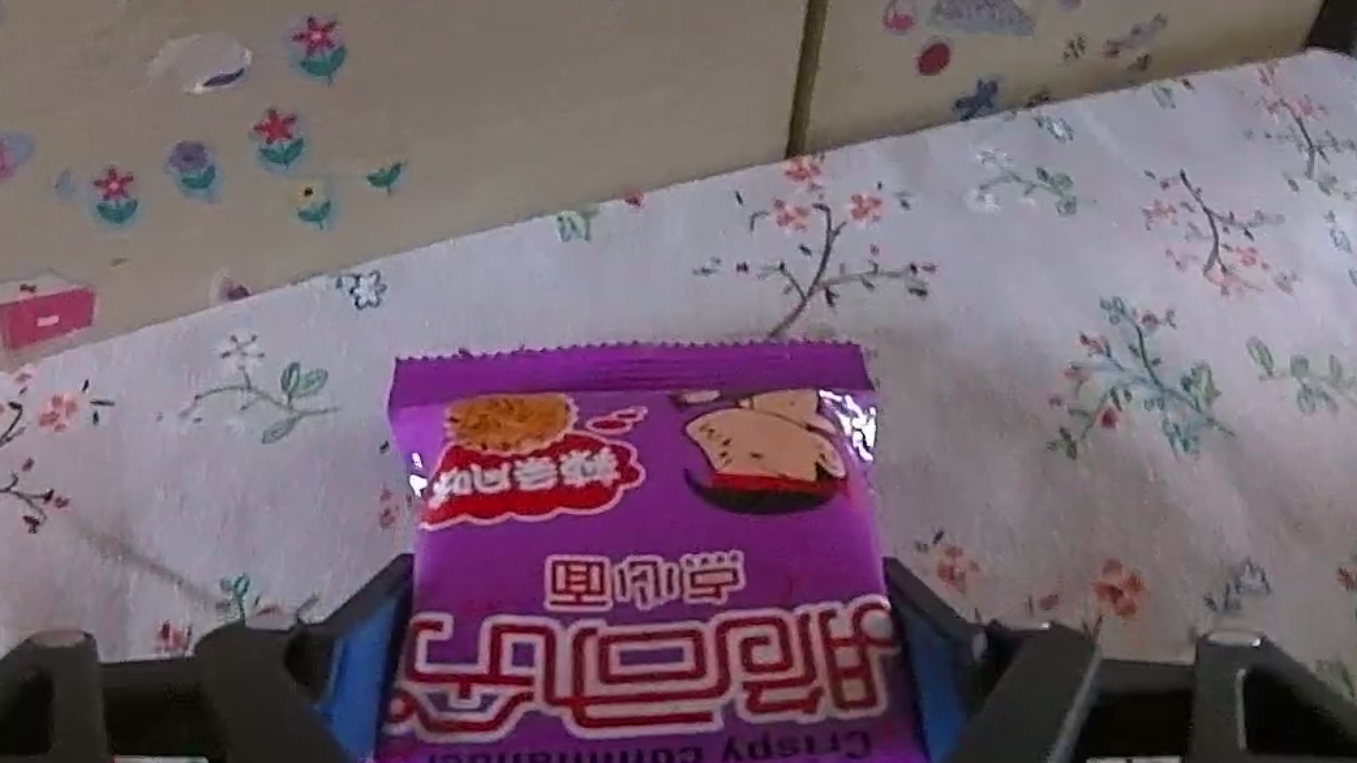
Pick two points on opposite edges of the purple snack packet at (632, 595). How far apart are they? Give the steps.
True size ≈ 6.2 cm
Endpoints: (412, 612), (883, 576)
Apparent size = sqrt((883 - 412)^2 + (612 - 576)^2) = 472 px
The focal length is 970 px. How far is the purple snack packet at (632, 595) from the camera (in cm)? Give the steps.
Depth = focal length * true size / apparent size = 970 * 6.2 / 472 = 12.7 cm
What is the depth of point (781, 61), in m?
0.221
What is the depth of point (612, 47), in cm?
20.1
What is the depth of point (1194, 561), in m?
0.160
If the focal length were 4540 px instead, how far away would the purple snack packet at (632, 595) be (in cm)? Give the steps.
Depth = focal length * true size / apparent size = 4540 * 6.2 / 472 = 59.6 cm
